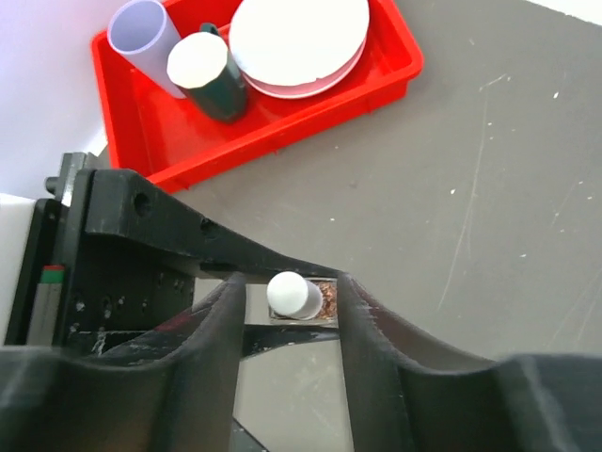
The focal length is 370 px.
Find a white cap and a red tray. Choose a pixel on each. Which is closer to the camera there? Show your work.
White cap: at (293, 295), depth ≈ 13.1 cm
Red tray: at (282, 143), depth ≈ 52.9 cm
Comparison: 13.1 < 52.9
Answer: white cap
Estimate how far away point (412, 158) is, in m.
0.50
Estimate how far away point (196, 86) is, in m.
0.47
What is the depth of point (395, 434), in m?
0.06
